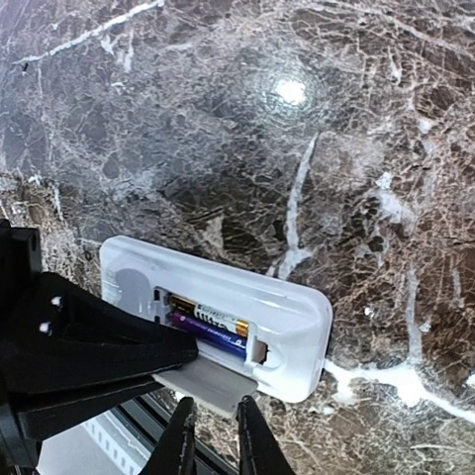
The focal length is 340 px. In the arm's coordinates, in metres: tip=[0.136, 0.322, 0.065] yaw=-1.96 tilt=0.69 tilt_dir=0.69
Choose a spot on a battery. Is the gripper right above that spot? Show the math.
Battery: at (230, 341)
Going straight down, the gripper lands at: (276, 360)
Gap right in the picture ≈ -0.021 m
Gap up in the picture ≈ 0.003 m
Picture right, in the arm's axes = (cos(yaw), sin(yaw)) = (cos(-1.96), sin(-1.96)) = (-0.379, -0.925)
Picture up, in the arm's axes = (-sin(yaw), cos(yaw)) = (0.925, -0.379)
Move = gap right * picture right + gap up * picture up = -0.021 * (-0.379, -0.925) + 0.003 * (0.925, -0.379) = (0.011, 0.018) m
New position = tip + move = (0.136, 0.322) + (0.011, 0.018) = (0.147, 0.340) m
Distance to move = sqrt(0.011^2 + 0.018^2) = 0.021 m
Lined up (within 0.02 m)? 0.021 >= 0.02, so no
